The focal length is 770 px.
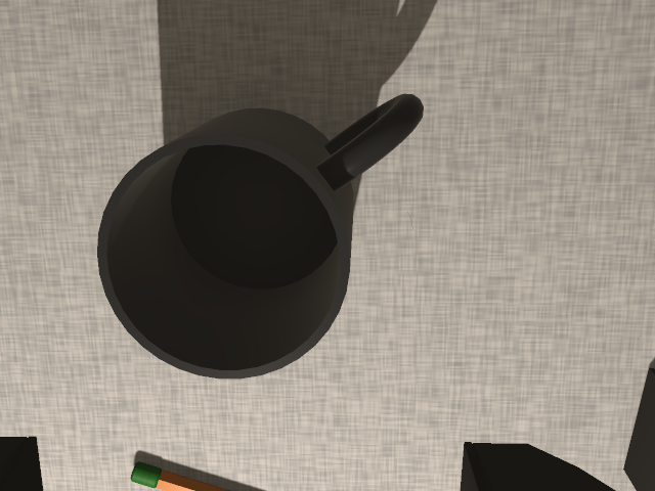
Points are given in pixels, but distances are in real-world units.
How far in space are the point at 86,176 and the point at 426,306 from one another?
0.148 meters

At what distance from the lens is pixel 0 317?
1.072 feet

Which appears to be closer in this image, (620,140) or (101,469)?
(620,140)

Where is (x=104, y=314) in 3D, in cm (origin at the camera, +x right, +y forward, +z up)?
(-9.5, 32.4, -2.9)

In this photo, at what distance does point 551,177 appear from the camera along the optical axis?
0.985ft

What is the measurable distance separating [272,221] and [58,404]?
12.9 centimetres

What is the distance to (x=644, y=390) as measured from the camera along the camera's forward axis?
0.319 metres

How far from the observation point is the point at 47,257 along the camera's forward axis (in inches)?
12.54

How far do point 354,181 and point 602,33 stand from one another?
0.350 feet

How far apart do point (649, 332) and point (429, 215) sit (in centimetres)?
10.3

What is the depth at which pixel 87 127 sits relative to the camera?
0.995ft

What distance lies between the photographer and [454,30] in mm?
287

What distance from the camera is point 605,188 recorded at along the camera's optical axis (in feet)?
0.985

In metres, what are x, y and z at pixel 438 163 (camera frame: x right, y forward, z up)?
(0.043, 0.301, 0.032)

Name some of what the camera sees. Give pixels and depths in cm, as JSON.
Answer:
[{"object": "mug", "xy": [241, 237], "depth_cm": 30.8}]

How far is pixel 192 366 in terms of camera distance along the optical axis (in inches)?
9.35
